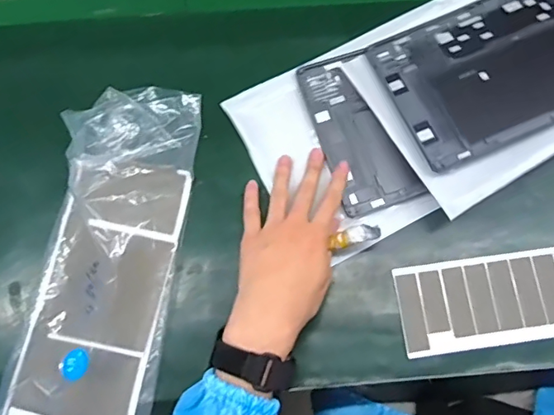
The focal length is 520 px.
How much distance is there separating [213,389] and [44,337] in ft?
0.58

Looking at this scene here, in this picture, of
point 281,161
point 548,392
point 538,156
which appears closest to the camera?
point 538,156

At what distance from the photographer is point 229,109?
1.715 feet

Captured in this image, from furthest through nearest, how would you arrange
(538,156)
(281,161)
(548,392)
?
(548,392)
(281,161)
(538,156)

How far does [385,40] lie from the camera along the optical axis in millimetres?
527

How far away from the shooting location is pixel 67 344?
47.0 centimetres

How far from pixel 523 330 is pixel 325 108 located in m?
0.28

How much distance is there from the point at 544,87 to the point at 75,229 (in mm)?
455

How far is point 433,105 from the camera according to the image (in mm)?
473

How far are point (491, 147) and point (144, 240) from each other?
0.32 m

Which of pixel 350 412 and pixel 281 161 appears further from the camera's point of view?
pixel 350 412

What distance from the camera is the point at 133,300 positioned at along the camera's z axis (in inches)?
18.67

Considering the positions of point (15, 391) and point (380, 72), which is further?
point (380, 72)

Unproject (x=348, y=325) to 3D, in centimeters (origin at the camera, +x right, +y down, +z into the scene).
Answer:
(6.4, 10.6, 46.1)

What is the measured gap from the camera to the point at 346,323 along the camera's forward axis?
461 mm

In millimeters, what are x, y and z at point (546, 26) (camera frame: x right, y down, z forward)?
(266, -179, 481)

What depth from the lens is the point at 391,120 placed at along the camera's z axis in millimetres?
482

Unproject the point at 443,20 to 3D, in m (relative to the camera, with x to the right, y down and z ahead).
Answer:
(0.174, -0.196, 0.520)

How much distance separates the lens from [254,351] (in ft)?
1.27

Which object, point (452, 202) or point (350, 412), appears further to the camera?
point (350, 412)

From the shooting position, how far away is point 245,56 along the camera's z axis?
583mm

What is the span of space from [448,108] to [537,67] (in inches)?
3.77

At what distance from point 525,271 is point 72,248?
1.372 ft
